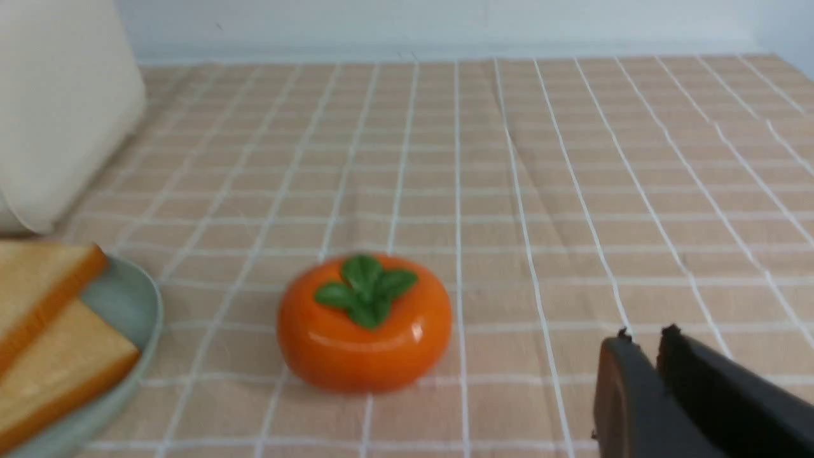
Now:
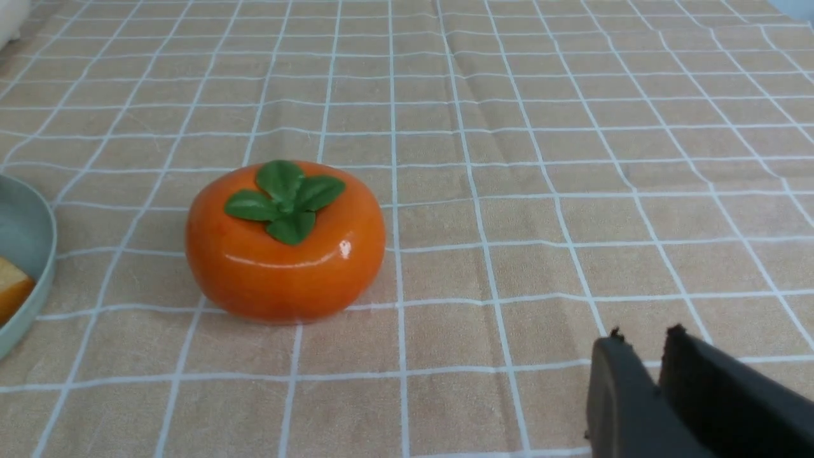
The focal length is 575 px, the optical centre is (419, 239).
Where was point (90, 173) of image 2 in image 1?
[191, 253]
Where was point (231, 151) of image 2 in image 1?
[312, 235]
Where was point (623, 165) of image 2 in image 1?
[680, 251]
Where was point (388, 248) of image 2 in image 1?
[453, 329]
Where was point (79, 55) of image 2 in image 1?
[183, 149]
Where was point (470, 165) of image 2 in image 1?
[530, 250]
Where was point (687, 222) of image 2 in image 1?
[746, 310]
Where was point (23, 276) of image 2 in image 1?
[131, 346]
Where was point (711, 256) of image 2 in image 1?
[772, 344]
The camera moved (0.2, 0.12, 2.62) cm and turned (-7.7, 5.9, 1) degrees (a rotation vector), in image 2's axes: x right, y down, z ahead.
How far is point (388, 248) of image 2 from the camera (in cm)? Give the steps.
Match in image 1: (453, 329)
Lens distortion: small
Corrected for the turn = (453, 329) rotated by (7.7, -5.9, -1) degrees = (394, 251)
Parallax in x = 394 - 388 = 6 px, too small to triangulate
Depth by eye ≈ 30.7 cm
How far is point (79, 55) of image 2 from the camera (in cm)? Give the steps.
Match in image 1: (183, 149)
Lens distortion: small
Corrected for the turn = (183, 149) rotated by (7.7, -5.9, -1) degrees = (99, 66)
Parallax in x = 99 - 79 = 20 px
Pixels from centre = 99 - 419 = -320 px
Depth = (focal length × move right - pixels from centre × move ahead) / parallax = (575 × 0.2 - (-320) × 2.62) / 20 = (115 - (-838.4)) / 20 = 953.4 / 20 = 47.7 cm
